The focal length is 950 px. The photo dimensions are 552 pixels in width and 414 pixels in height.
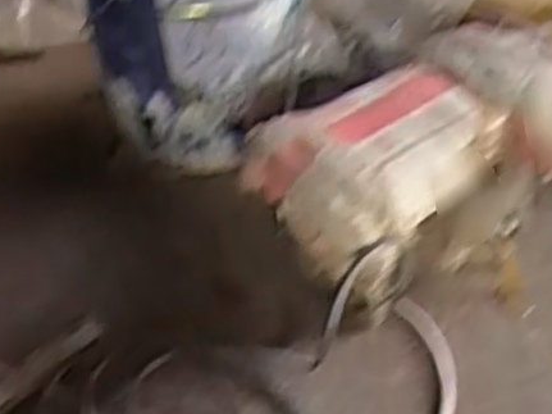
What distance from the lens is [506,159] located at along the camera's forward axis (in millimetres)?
1006

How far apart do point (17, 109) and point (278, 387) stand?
2.414 feet

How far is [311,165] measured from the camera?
0.946 meters

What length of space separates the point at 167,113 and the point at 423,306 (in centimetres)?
42.2

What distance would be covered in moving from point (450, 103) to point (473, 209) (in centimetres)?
11.8

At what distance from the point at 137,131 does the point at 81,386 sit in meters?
0.404

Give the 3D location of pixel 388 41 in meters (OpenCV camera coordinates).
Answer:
(0.144, -0.211, 1.203)

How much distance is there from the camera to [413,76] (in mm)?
1048

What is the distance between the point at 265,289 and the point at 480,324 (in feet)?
0.856

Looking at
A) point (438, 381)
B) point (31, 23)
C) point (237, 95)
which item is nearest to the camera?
point (438, 381)

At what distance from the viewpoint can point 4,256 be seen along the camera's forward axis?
4.261 ft

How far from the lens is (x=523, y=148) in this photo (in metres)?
1.009

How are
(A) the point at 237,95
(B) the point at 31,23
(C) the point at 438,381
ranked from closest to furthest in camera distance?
(C) the point at 438,381 → (A) the point at 237,95 → (B) the point at 31,23

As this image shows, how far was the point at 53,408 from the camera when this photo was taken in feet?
3.212

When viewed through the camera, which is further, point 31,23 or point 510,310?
point 31,23

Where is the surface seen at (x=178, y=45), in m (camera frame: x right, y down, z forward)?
(-0.116, -0.195, 1.163)

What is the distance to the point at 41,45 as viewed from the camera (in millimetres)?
1562

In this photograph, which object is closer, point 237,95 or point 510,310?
point 510,310

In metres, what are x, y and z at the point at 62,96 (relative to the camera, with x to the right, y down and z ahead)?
(-0.312, -0.163, 1.440)

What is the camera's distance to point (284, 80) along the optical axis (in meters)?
1.208

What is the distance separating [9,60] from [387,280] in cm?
89.9

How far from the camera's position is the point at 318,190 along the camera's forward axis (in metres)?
0.925

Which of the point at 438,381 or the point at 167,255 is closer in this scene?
the point at 438,381
